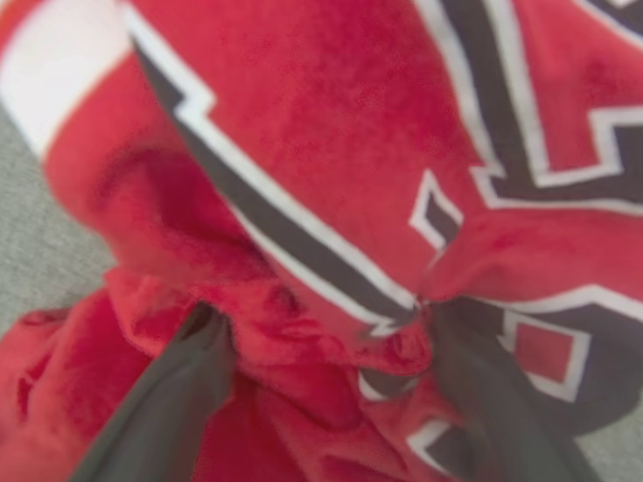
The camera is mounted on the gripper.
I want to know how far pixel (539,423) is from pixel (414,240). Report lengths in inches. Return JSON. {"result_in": 1.3}
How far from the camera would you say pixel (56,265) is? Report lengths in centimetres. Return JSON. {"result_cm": 13.4}
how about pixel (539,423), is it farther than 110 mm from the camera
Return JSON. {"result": false}
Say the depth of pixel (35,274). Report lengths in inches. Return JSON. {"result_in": 5.3}
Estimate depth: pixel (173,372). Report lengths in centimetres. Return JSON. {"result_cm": 7.3}
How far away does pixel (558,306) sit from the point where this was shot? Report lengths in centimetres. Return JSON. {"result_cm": 7.3}
